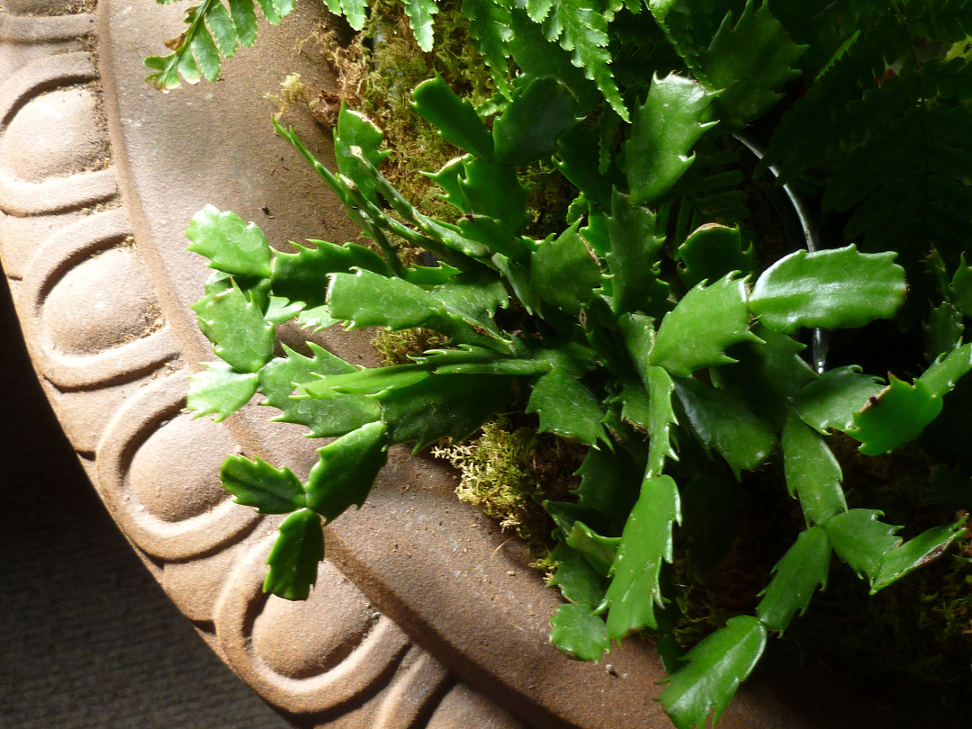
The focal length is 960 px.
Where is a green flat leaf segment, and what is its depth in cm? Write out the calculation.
Location: (642, 559)
Endpoints: (622, 636), (663, 475)
Span in the image = √((663 − 622)² + (636 − 475)²) = 166 px
Actual span ≈ 4.5 cm
Distance = focal length × actual span ÷ span in the image = 960 × 4.5 ÷ 166 = 26.0 cm
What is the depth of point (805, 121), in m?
0.32
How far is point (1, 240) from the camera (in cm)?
38.7
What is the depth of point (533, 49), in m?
0.30
